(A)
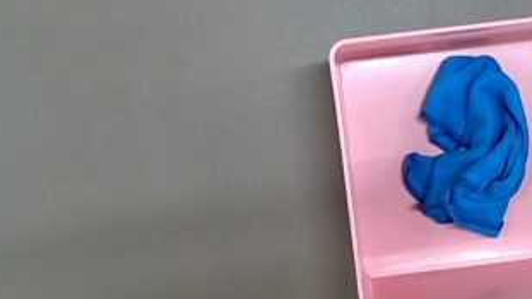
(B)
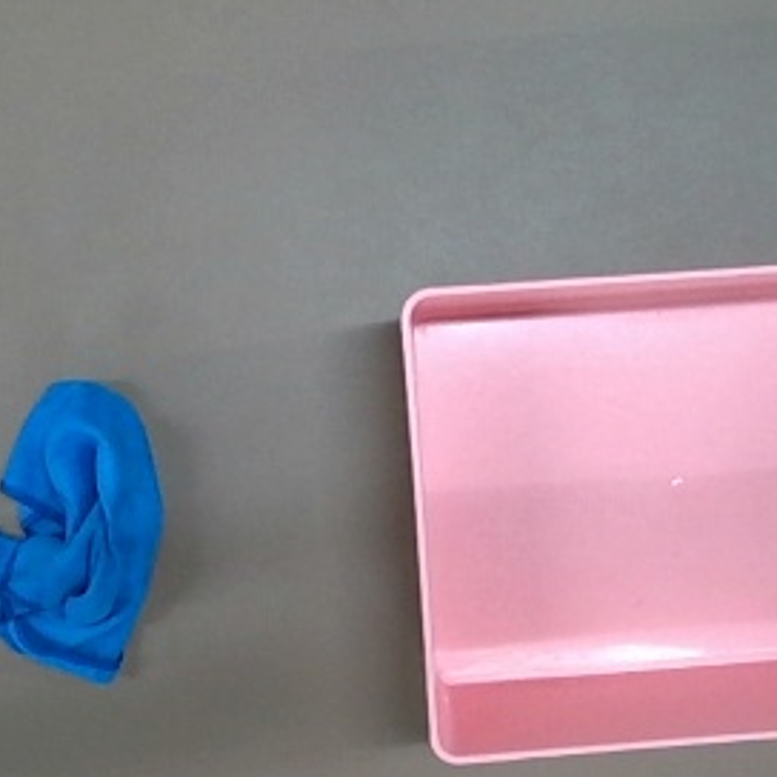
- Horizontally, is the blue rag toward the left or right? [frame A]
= right
